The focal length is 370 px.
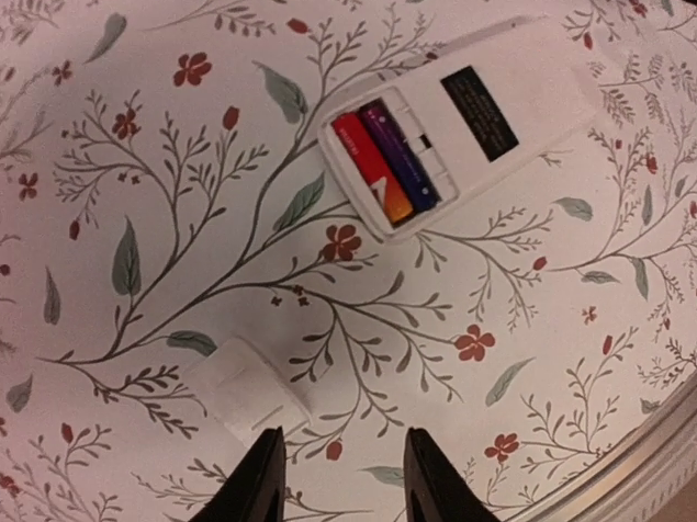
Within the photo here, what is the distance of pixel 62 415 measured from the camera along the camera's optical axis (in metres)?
0.134

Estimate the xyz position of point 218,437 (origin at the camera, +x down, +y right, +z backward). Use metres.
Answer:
(0.077, -0.056, -0.145)

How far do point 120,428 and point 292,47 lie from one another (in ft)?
0.606

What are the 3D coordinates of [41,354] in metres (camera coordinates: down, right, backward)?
(0.045, -0.144, -0.131)

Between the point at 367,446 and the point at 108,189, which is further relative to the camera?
the point at 367,446

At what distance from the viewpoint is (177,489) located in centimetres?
14.4

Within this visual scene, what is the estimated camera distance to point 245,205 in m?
0.139

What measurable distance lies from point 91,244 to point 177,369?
0.064 m

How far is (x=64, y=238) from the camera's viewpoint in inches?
5.11

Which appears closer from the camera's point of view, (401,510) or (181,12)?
(181,12)

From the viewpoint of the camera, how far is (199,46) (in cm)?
13.1

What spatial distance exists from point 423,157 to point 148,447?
0.173 m

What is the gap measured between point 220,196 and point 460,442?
6.06 inches

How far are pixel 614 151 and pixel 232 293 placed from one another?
0.202 meters

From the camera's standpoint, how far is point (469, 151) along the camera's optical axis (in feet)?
0.429

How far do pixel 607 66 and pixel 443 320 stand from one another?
0.172 metres

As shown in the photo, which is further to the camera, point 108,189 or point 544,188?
point 544,188

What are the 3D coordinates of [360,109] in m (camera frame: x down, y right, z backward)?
(-0.055, 0.004, -0.128)

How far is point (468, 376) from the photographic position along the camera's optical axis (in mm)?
157

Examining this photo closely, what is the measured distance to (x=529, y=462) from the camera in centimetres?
16.8

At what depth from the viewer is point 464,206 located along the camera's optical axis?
0.151 meters
